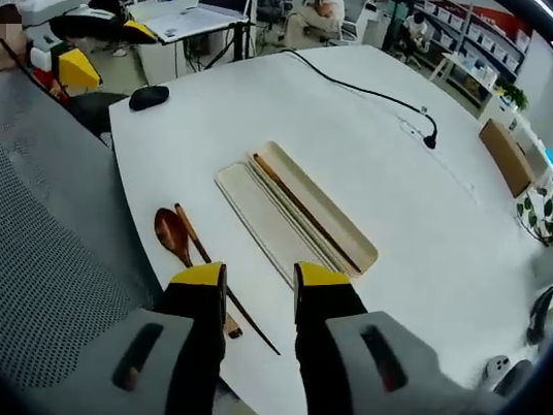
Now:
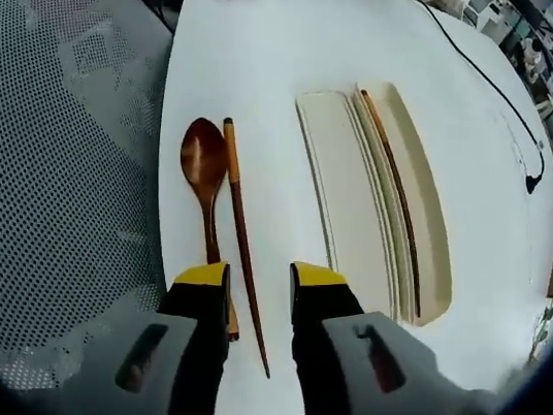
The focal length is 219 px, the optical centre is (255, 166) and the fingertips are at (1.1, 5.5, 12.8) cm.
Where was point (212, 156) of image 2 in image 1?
[176, 229]
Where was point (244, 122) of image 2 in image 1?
[187, 203]
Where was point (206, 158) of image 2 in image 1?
[174, 231]
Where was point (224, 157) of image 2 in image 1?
[183, 227]
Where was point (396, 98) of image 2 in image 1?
[278, 149]
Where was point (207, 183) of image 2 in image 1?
[180, 246]
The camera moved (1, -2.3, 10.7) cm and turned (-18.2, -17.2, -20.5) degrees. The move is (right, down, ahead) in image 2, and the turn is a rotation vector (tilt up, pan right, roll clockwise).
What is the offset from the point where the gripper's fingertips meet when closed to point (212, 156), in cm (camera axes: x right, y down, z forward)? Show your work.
Match in image 1: (176, 229)
Lens distortion: too large to triangulate
Depth by eye ≈ 17.4 cm
Right of the camera = (x − centre x) × depth / focal length = (212 − 255) × 17.4 / 219 = -3.4 cm
Down from the camera = (y − centre y) × depth / focal length = (156 − 166) × 17.4 / 219 = -0.8 cm
From the fingertips = (right, down, depth) − fingertips = (-3.4, -0.8, 17.4) − (1.1, 5.5, 12.8) = (-4.5, -6.3, 4.6) cm
Is that point where the fingertips would close? no
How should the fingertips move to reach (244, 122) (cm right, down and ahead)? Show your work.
Match in image 1: (187, 203)
Lens distortion: too large to triangulate
Depth by eye ≈ 19.9 cm
Right of the camera = (x − centre x) × depth / focal length = (244 − 255) × 19.9 / 219 = -1.0 cm
Down from the camera = (y − centre y) × depth / focal length = (122 − 166) × 19.9 / 219 = -4.0 cm
From the fingertips = (right, down, depth) − fingertips = (-1.0, -4.0, 19.9) − (1.1, 5.5, 12.8) = (-2.1, -9.5, 7.1) cm
Is that point where the fingertips would close? no
